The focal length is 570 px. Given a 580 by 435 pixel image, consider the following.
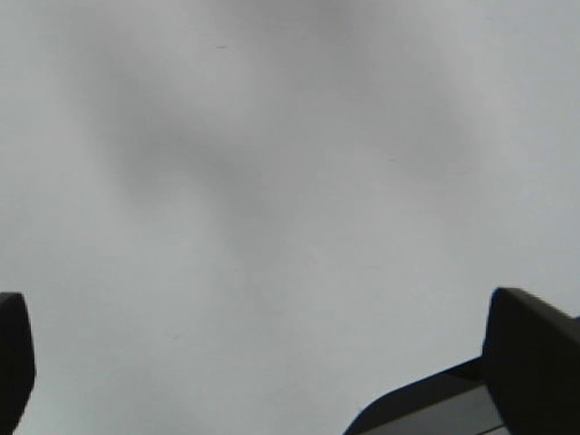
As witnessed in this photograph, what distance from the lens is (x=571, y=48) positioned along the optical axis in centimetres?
26.0

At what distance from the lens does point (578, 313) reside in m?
0.29

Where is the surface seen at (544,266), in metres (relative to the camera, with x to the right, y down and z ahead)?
(0.122, 0.023, 0.284)

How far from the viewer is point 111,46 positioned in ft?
0.79

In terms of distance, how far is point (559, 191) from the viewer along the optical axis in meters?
0.28

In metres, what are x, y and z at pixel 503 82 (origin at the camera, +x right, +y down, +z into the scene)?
(0.097, -0.062, 0.262)

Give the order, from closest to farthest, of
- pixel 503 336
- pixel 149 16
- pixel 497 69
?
pixel 503 336 → pixel 149 16 → pixel 497 69

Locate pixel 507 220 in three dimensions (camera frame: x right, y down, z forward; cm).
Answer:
(10.3, 0.1, 27.8)

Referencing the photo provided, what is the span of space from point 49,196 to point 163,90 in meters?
0.07

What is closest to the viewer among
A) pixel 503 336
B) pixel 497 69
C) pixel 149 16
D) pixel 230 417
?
pixel 503 336

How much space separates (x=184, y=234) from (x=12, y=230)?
78mm

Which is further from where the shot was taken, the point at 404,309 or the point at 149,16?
the point at 404,309

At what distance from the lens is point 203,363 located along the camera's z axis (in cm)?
27.8

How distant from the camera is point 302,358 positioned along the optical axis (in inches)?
11.10

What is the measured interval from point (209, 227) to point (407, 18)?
5.06 inches

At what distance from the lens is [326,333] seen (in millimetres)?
280

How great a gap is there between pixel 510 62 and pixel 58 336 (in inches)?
9.65

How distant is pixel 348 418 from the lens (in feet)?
0.95

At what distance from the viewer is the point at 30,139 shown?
0.25 meters

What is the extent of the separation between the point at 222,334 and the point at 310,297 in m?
0.05

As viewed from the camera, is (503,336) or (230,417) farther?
(230,417)

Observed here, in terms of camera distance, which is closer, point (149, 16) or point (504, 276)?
point (149, 16)

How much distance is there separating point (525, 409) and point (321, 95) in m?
0.17
